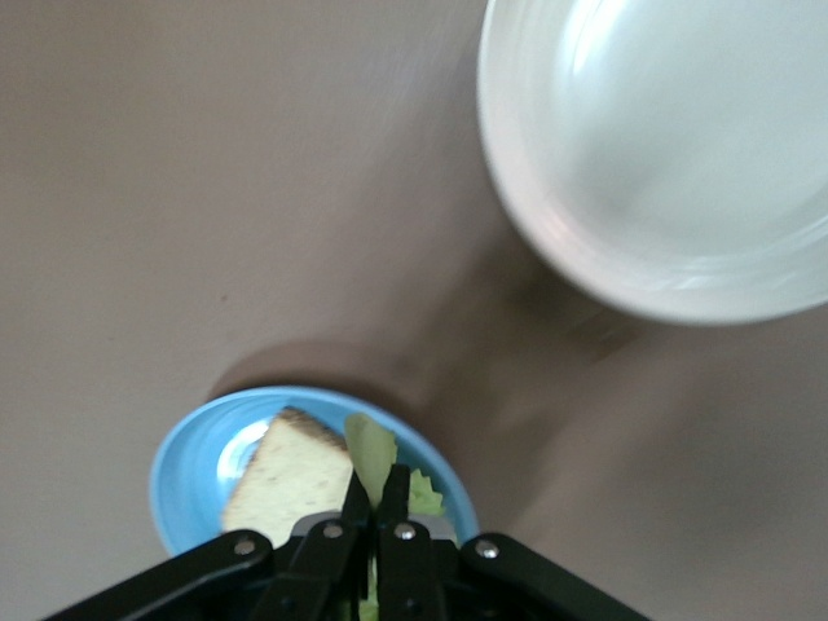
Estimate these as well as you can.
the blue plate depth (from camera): 301 millimeters
